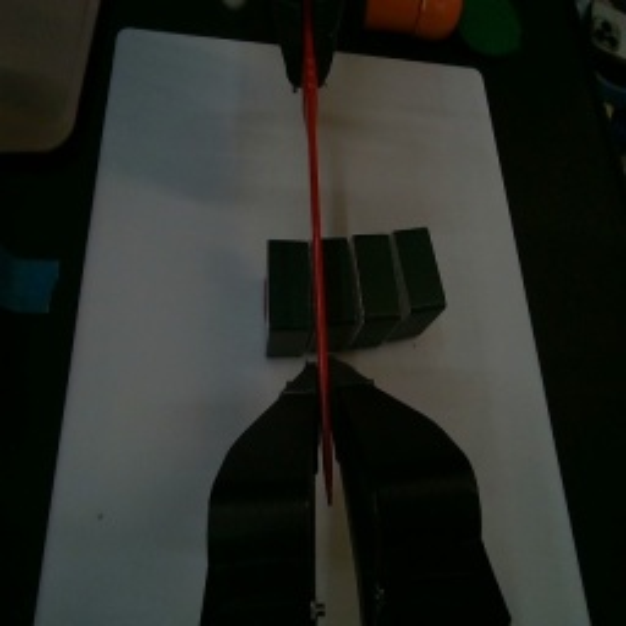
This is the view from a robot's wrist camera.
**Question:** What distance separates point [145, 519] from point [130, 431] in metres? Format: JSON
**Answer:** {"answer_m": 0.03}

**Question:** Looking at this photo, what's the depth of point [194, 282] in metres? Format: JSON
**Answer:** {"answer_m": 0.20}

**Question:** the depth at point [177, 316] in metres? Format: JSON
**Answer:** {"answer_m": 0.20}

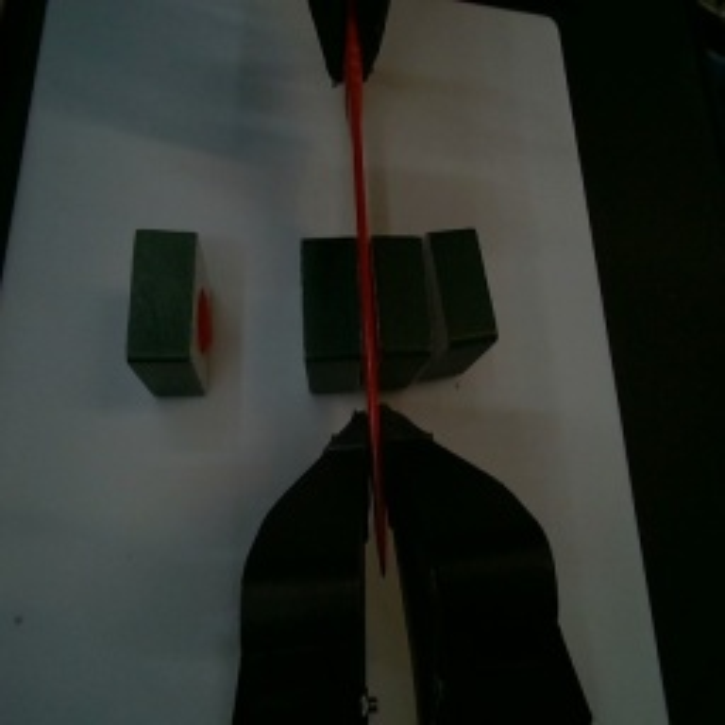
**Question:** What distance separates point [559, 324] from point [397, 143] in metres? Format: JSON
**Answer:** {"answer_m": 0.10}

**Question:** Looking at this photo, what's the depth of point [431, 196] in metres? Format: JSON
**Answer:** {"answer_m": 0.20}

**Question:** the depth at point [196, 290] in metres? Format: JSON
**Answer:** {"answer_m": 0.15}

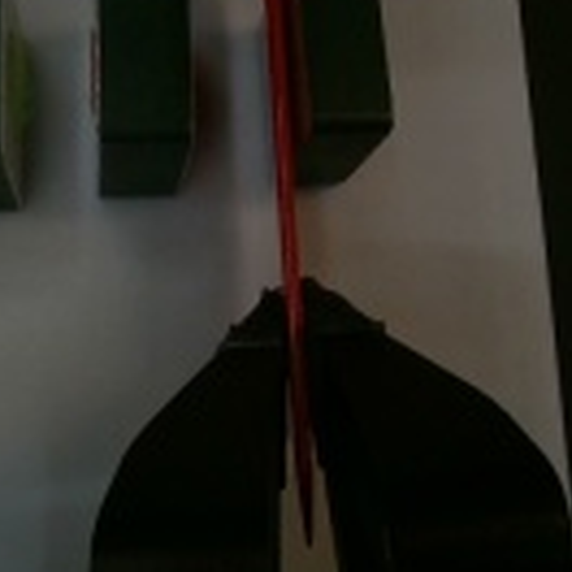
**Question:** What distance separates point [162, 19] from point [357, 88] in metres? Format: JSON
**Answer:** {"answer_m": 0.04}

**Question:** Looking at this photo, what's the depth of point [162, 19] in metres? Format: JSON
**Answer:** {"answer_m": 0.13}

**Question:** the depth at point [132, 110] in metres? Format: JSON
**Answer:** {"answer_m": 0.12}

